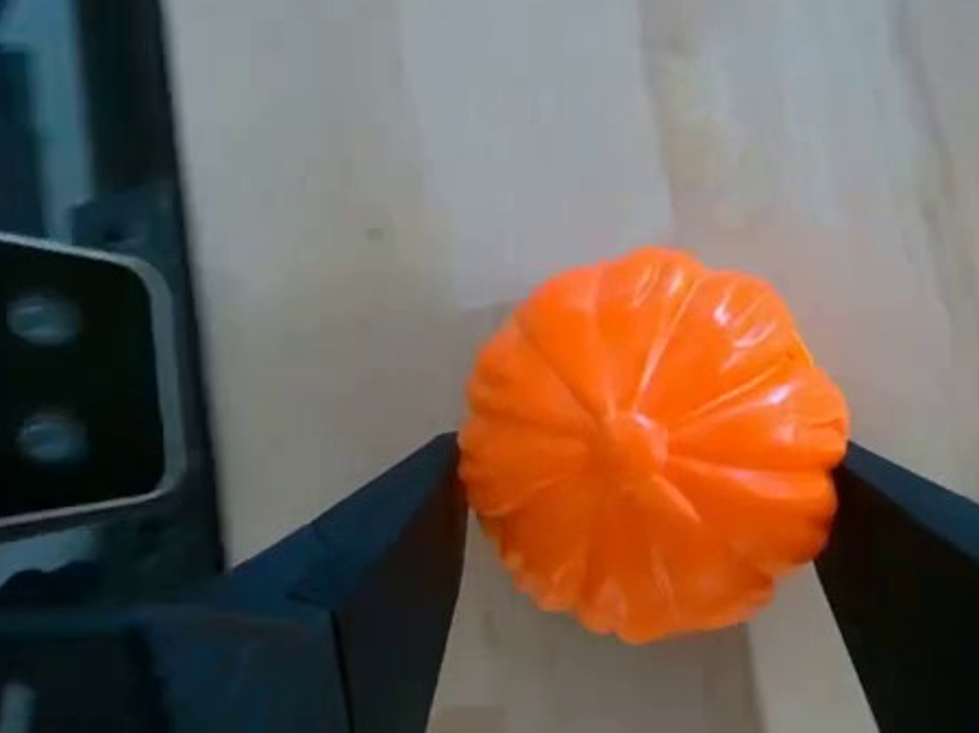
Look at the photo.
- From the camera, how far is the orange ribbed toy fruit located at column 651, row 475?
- roughly 87 mm
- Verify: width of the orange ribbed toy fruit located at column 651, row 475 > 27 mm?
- yes
